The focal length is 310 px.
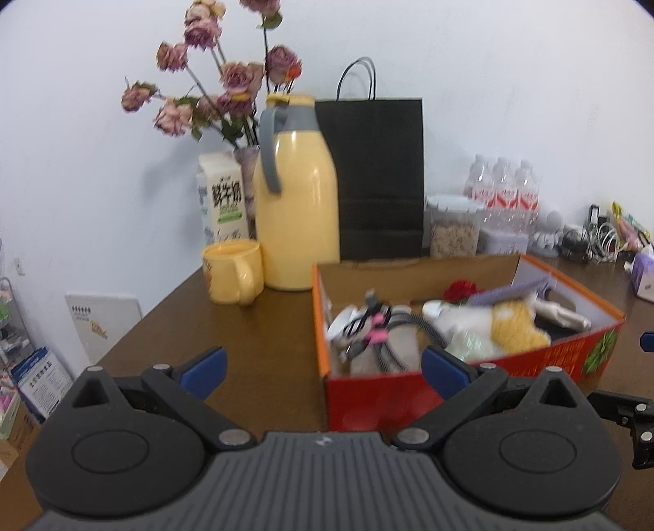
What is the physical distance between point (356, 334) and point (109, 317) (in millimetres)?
1006

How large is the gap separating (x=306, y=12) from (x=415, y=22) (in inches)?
10.16

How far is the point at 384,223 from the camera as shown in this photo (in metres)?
0.590

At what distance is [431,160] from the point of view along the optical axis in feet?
2.102

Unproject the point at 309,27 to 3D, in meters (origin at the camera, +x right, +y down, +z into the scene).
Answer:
(-0.037, -0.575, 0.542)

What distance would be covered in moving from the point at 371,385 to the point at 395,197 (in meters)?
0.452

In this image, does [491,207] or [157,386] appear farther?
[491,207]

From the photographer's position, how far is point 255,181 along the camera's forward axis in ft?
1.504

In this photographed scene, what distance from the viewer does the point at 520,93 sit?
54.4 centimetres

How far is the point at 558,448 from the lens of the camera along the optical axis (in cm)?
4.3

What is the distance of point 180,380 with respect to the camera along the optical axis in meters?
0.097

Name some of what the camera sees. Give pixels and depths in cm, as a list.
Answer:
- red cardboard box (376, 404): 19.8 cm
- milk carton (222, 201): 53.5 cm
- black paper bag (374, 175): 56.4 cm
- yellow mug (232, 271): 43.0 cm
- yellow thermos jug (296, 213): 45.2 cm

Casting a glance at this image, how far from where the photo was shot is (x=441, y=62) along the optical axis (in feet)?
1.797

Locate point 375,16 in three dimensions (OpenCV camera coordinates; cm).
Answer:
(11.9, -59.9, 51.9)

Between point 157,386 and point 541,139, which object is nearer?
point 157,386

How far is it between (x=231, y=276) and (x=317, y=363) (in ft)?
0.647

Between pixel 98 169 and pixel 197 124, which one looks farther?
pixel 98 169

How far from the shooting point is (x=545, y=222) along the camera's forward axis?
23.69 inches
